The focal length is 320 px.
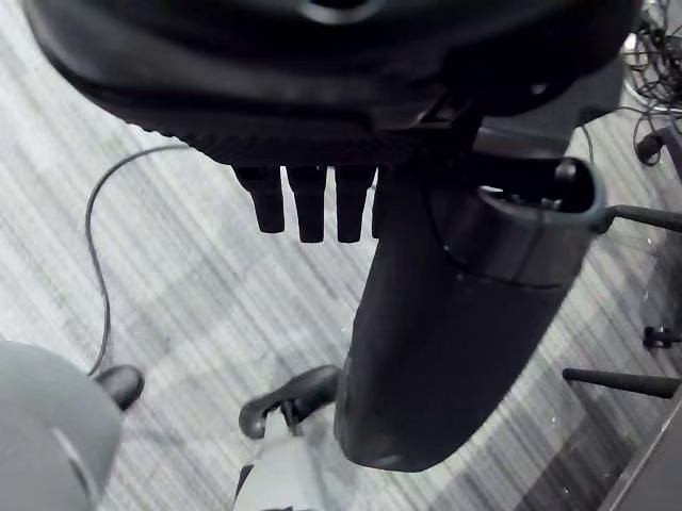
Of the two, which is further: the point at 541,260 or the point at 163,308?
the point at 163,308

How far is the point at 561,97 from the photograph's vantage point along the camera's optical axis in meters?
0.05

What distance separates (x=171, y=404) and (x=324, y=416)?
25.6cm

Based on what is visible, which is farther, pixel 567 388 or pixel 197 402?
pixel 567 388

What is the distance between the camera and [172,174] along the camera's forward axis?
567 millimetres

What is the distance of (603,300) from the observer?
79.5 cm

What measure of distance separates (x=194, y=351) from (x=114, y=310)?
0.472ft

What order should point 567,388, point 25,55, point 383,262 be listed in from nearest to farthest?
point 383,262 < point 25,55 < point 567,388

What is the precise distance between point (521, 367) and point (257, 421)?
55.6cm

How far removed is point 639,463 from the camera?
44.5 cm

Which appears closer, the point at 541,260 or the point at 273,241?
the point at 541,260

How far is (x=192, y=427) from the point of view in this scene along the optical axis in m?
0.54

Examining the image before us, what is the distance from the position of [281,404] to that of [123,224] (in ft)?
1.32

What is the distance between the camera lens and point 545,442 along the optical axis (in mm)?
693

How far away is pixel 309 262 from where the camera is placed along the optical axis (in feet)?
2.01

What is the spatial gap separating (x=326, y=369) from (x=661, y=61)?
132.3 centimetres

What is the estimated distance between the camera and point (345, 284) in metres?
0.62

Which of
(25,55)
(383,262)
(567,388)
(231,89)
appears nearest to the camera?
(231,89)

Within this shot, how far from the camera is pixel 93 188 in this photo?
538 millimetres

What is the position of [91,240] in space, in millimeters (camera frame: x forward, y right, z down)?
(535, -438, -45)

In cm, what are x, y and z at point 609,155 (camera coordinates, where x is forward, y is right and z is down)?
(85.7, 65.8, -29.2)

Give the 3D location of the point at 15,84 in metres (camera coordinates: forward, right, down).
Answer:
(0.518, -0.559, -0.299)

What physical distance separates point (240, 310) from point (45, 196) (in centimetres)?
35.8
